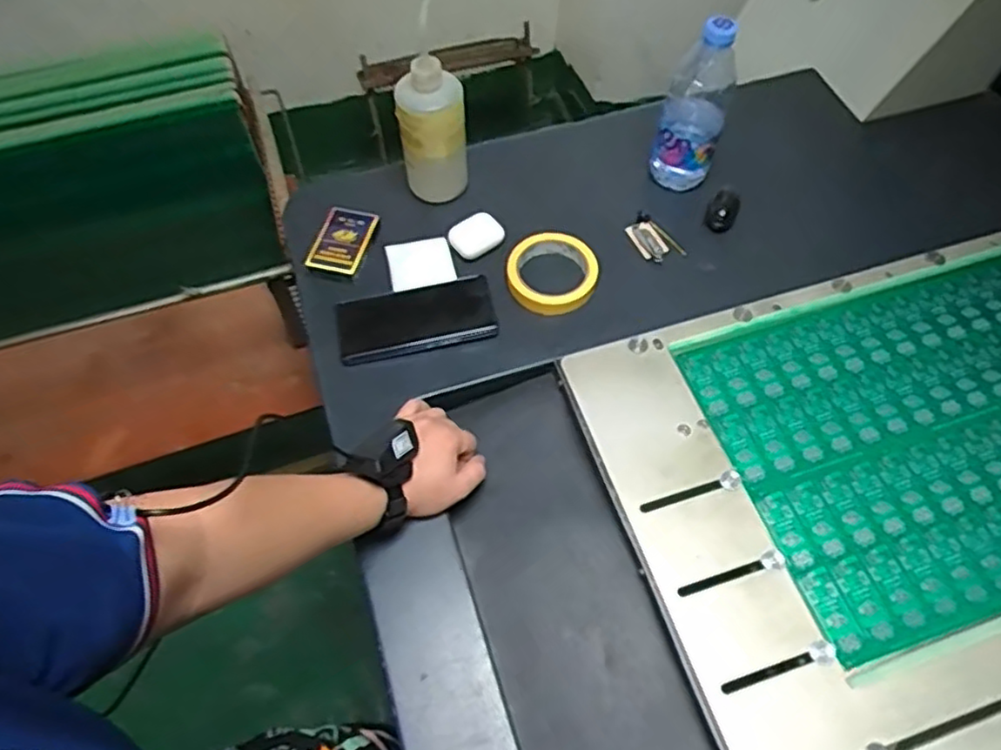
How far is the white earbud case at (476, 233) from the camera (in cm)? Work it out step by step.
Edge pixels: (453, 249), (498, 222)
Actual size ≈ 6.0 cm
Size in the image = √((498 - 453)² + (249 - 222)²) = 52 px
Focal length ≈ 690 px
Depth = focal length · actual size / size in the image = 690 · 6.0 / 52 = 79.6 cm
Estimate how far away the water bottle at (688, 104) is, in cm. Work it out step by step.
Edge pixels: (724, 15), (672, 191)
Actual size ≈ 20.8 cm
Size in the image = √((724 - 672)² + (191 - 15)²) = 184 px
Depth = focal length · actual size / size in the image = 690 · 20.8 / 184 = 78.0 cm
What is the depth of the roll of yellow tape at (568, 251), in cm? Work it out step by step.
Edge pixels: (505, 273), (599, 273)
Actual size ≈ 10.5 cm
Size in the image = 599 - 505 = 94 px
Depth = focal length · actual size / size in the image = 690 · 10.5 / 94 = 77.1 cm
